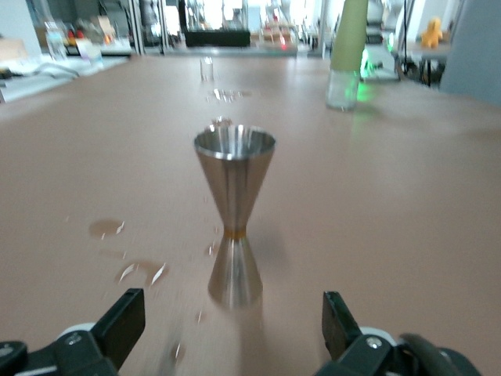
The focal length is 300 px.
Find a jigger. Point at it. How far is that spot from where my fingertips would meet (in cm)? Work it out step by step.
Where the fingertips would meet: pixel (233, 306), depth ≈ 16.4 cm
Jigger: pixel (234, 211), depth ≈ 18.4 cm
Ahead = object depth - fingertip depth = 18.4 - 16.4 = 2.0 cm
Right of the fingertips ≈ -0.1 cm
Down from the fingertips ≈ -5.0 cm
Distance = sqrt(ahead^2 + right^2 + down^2) = sqrt(2.0^2 + (-0.1)^2 + (-5.0)^2) = 5.4 cm
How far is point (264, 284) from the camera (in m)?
0.23
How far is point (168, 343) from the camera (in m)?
0.19
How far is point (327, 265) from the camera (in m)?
0.25
